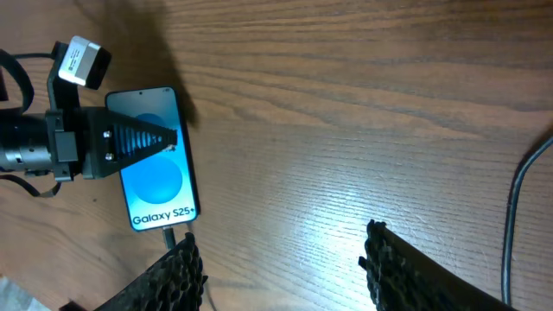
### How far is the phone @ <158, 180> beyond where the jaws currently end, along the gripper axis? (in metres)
About 0.198 metres.

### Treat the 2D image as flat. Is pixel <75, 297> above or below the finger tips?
Below.

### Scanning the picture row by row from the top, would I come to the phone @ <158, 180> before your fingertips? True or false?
True.

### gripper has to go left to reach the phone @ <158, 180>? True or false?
True.

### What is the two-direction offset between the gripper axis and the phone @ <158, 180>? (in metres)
Left: 0.130 metres, down: 0.085 metres.

